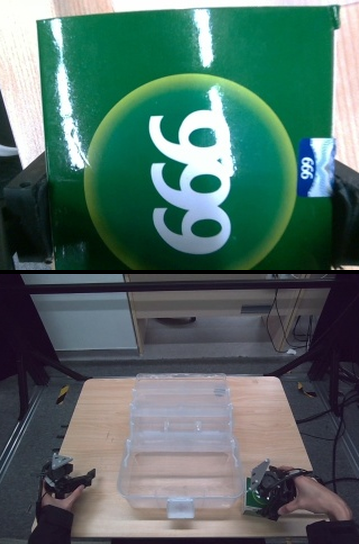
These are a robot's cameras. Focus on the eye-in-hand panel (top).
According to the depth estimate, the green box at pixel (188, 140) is 6.5 centimeters from the camera.
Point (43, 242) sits 6.4 centimeters from the camera.
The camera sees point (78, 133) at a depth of 6.3 centimeters.
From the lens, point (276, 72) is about 6.6 centimeters away.
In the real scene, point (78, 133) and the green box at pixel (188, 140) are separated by 3.0 centimeters, point to point.
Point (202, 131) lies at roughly 6.5 centimeters from the camera.
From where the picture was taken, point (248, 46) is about 6.4 centimeters away.
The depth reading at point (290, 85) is 6.7 centimeters.
